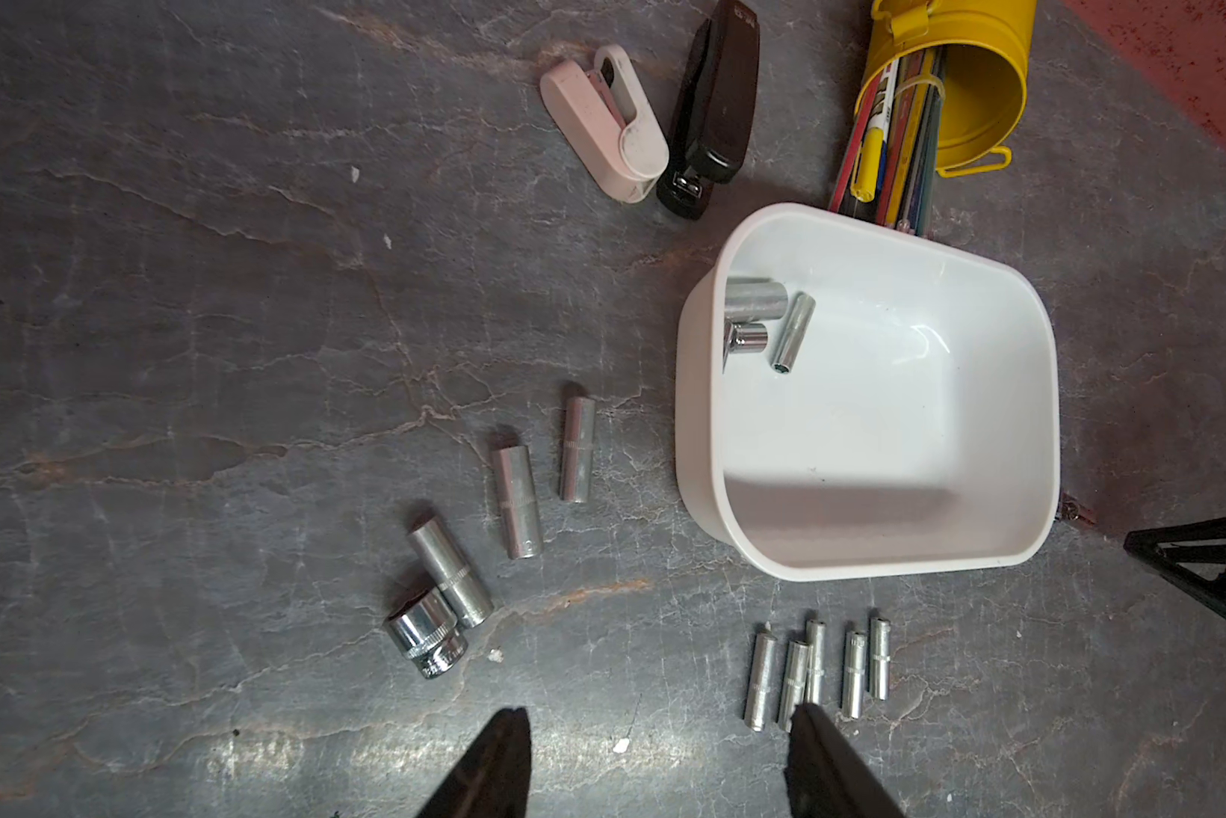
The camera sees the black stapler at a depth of 10 in.
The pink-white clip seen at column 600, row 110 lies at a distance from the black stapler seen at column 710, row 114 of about 2 in.
